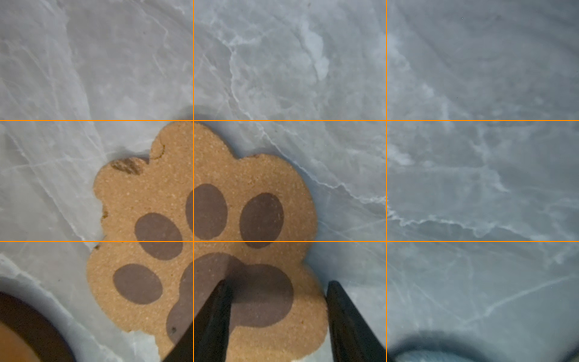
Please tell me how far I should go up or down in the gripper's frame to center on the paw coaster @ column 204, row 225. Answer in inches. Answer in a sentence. To bring the jaws onto the paw coaster @ column 204, row 225 vertically in the wrist view, the gripper should travel 1.0 in up.
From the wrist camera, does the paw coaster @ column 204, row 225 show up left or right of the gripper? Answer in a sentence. To bring the tool in line with the paw coaster @ column 204, row 225, nudge it left.
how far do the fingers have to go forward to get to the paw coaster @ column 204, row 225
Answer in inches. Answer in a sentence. Only counting the approach direction, the paw coaster @ column 204, row 225 is forward of the fingertip plane by 0.6 in.
